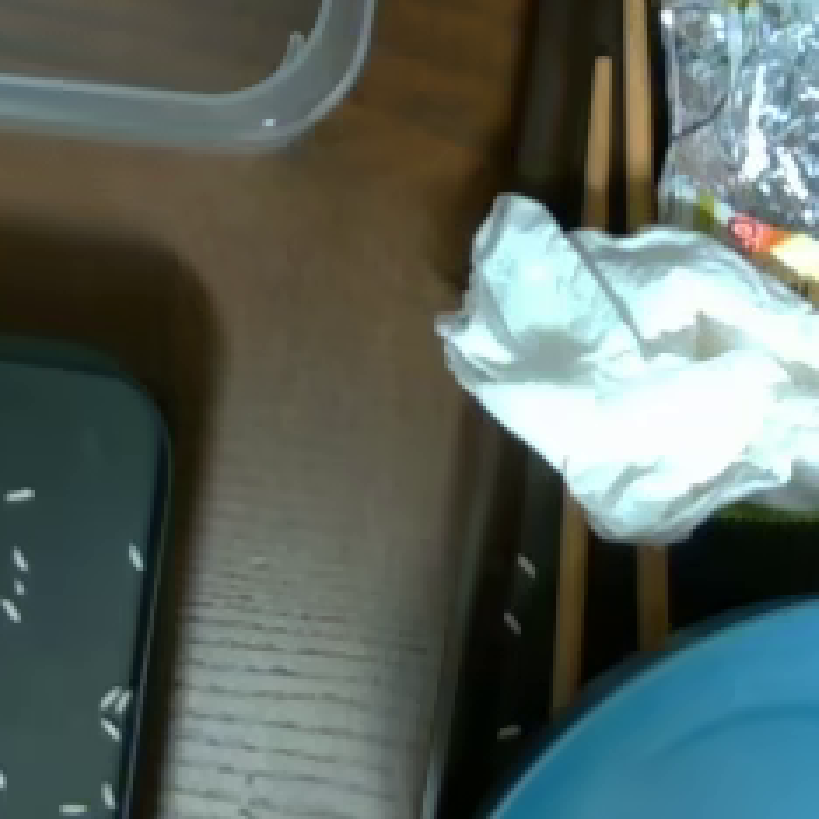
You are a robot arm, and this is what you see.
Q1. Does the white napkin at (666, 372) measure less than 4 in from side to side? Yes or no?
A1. yes

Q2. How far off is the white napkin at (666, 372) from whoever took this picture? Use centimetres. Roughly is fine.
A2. 25 cm.

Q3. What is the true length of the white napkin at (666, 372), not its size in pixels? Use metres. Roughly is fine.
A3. around 0.10 m

